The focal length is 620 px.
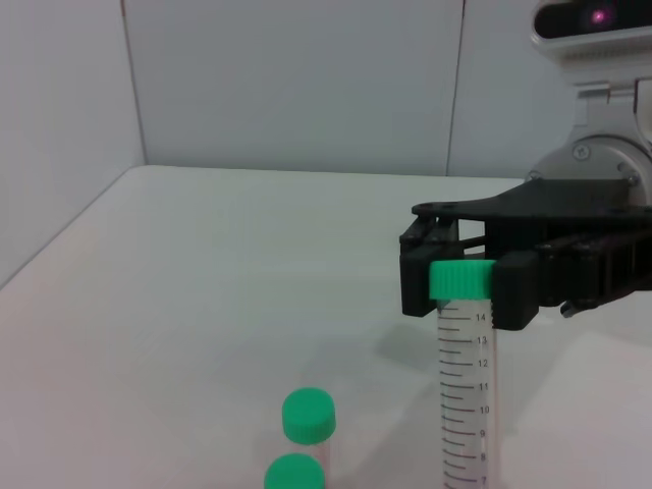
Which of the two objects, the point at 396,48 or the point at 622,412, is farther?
the point at 396,48

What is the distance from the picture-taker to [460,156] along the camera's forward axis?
73.3cm

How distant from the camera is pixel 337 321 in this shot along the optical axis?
1.571ft

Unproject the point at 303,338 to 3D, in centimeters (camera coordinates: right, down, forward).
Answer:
(-1.2, 6.8, 45.9)

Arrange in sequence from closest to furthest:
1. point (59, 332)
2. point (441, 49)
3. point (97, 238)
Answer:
point (59, 332) → point (97, 238) → point (441, 49)

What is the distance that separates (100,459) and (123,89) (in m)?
0.451

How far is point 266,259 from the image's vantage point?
22.00 inches

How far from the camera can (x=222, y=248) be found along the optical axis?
0.576 metres

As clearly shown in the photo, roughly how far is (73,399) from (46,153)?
0.250 m

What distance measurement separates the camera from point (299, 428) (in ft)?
0.750

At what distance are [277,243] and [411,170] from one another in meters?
0.238

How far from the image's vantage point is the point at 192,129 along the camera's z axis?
2.408ft

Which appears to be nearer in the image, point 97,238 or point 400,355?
point 400,355

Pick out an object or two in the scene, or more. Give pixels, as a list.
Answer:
- capped tube (465, 388)

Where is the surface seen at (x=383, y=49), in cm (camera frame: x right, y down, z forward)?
(7.0, -21.5, 67.6)

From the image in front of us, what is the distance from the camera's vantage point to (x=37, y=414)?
1.279 ft

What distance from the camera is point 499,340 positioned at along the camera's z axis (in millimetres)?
461

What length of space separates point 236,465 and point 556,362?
0.769 feet
